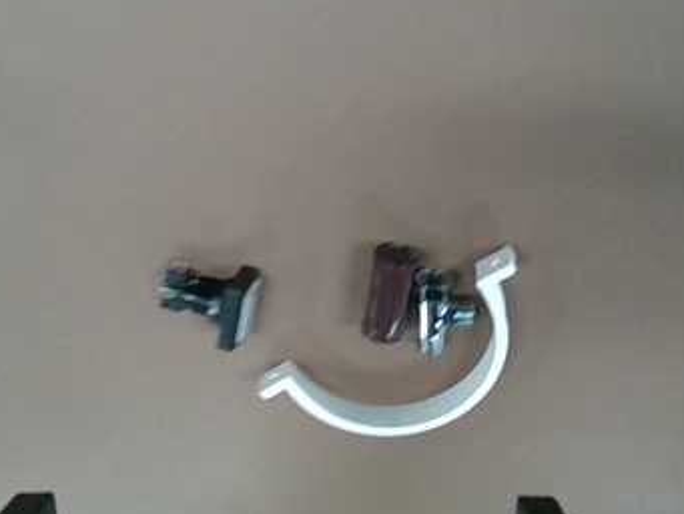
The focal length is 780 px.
does point column 67, row 272 exceed 0.24 meters in distance from the camera
Format: JSON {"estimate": true}
Would you say point column 384, row 17 is behind point column 101, row 340, depth-wise, from the camera's view? Format: JSON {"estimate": false}
Does the gap between the lens and point column 412, row 272 exceed 0.2 meters? Format: JSON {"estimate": true}
